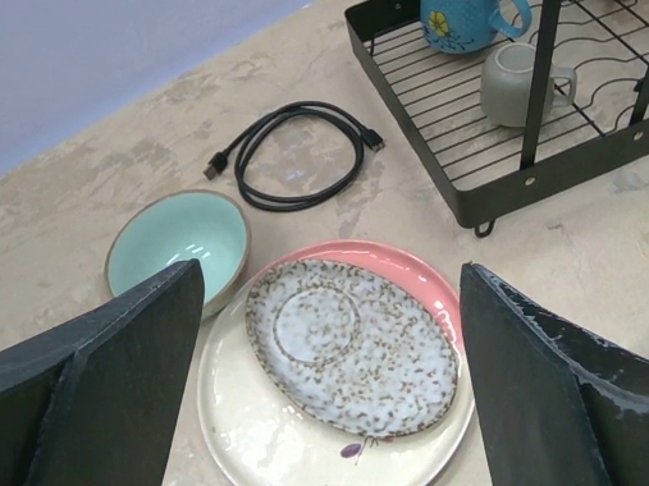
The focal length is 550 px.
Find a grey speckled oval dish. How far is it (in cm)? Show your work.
Location: (355, 352)
Endpoints: (247, 297), (453, 400)
Span in the image = √((453 − 247)² + (400 − 297)²) = 230 px
Actual span ≈ 17.3 cm
Depth = focal length × actual span / span in the image = 550 × 17.3 / 230 = 41.4 cm
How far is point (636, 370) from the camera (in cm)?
7.7
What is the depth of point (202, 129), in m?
0.611
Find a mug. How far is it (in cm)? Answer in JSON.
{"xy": [510, 63], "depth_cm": 47.9}
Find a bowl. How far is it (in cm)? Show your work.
Location: (188, 227)
Endpoints: (119, 233), (244, 263)
Span in the image = √((244 − 119)² + (263 − 233)²) = 129 px
Actual span ≈ 10.9 cm
Depth = focal length × actual span / span in the image = 550 × 10.9 / 129 = 46.5 cm
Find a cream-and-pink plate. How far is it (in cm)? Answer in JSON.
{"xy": [272, 444], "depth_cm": 38.3}
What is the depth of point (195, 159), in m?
0.584
